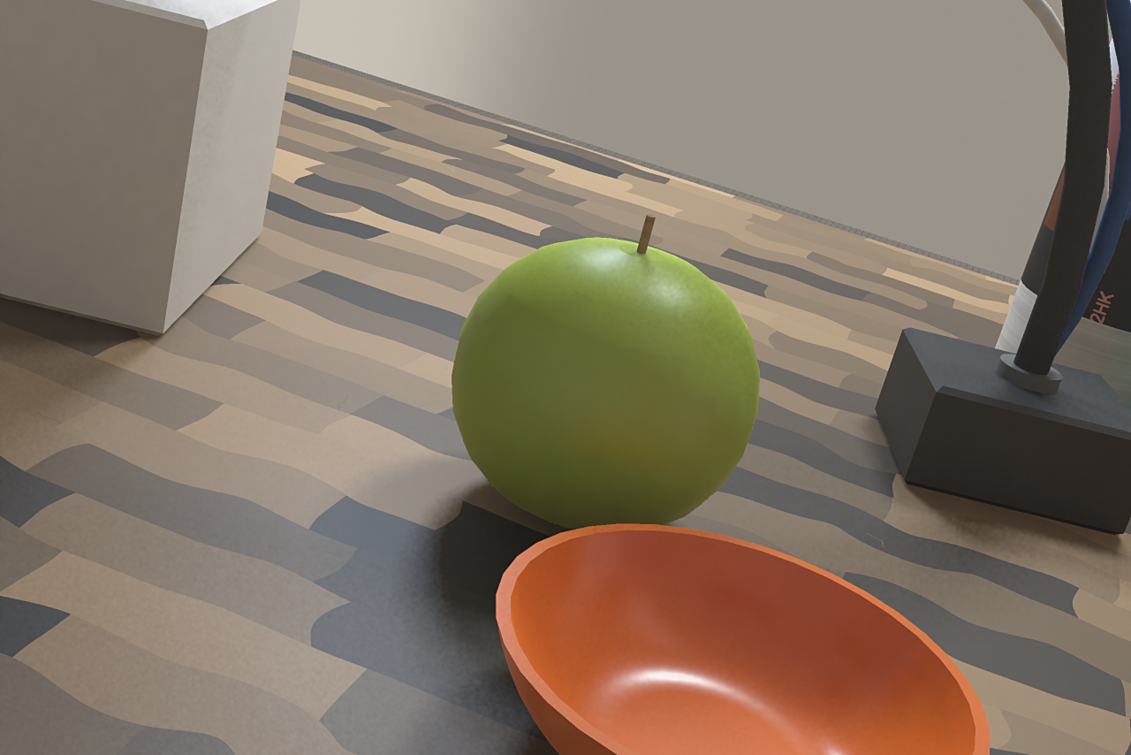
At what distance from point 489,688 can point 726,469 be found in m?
0.095

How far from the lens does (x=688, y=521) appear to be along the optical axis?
41.0cm

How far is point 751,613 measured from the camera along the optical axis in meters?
0.333

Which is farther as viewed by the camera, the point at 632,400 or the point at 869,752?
the point at 632,400

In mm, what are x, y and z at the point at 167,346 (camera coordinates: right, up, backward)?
(-123, 10, -436)

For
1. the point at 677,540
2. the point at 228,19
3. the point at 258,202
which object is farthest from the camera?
the point at 258,202

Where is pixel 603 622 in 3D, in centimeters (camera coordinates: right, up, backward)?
(0.9, -5.6, -32.2)

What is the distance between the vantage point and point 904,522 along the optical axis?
1.467 feet

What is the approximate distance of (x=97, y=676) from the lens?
280 millimetres

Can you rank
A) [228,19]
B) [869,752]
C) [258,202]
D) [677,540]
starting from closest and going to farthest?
1. [869,752]
2. [677,540]
3. [228,19]
4. [258,202]

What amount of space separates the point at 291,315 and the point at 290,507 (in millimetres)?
138

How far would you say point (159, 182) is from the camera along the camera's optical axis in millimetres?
422

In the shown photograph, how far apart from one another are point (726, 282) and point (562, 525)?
304mm

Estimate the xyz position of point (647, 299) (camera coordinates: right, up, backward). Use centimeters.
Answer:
(2.0, 2.0, -35.3)

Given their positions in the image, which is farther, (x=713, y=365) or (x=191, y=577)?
(x=713, y=365)

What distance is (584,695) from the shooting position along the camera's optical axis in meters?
0.305

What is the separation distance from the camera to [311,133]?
28.64 inches

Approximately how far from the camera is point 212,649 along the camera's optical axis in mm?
297

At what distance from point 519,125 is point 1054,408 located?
488.0 centimetres

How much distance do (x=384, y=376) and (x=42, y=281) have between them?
0.356 ft

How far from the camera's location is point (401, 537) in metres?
0.361

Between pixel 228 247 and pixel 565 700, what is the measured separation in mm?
261

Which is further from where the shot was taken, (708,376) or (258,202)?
(258,202)
